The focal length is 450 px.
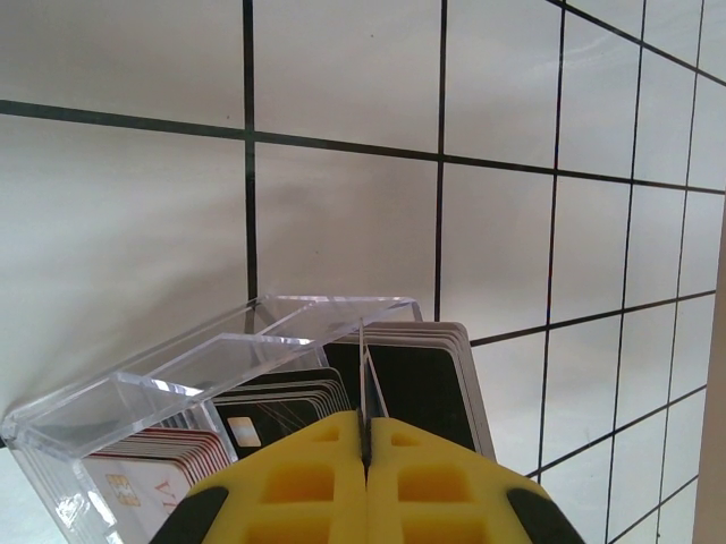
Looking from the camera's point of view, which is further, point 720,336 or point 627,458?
point 720,336

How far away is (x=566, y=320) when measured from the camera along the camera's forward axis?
0.306 metres

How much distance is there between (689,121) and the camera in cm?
38.6

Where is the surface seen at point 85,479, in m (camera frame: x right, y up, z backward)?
(-0.080, -0.060, -0.129)

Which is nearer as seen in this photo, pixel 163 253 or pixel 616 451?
pixel 163 253

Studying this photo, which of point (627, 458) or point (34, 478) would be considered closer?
point (34, 478)

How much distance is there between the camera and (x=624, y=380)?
363 mm

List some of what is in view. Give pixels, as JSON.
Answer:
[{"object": "clear stand", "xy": [170, 380]}]

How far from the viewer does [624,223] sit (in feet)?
1.108

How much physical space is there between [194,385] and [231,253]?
5.8cm

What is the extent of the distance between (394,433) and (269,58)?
0.150m

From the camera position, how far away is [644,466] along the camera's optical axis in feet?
1.317

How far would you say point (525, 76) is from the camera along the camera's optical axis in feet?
0.844

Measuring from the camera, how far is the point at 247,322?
0.563 feet

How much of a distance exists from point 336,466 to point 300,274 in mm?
124

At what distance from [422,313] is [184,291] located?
0.117m

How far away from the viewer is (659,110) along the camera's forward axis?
1.158 ft

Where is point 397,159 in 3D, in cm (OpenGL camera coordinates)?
(1.7, 5.4, -21.1)
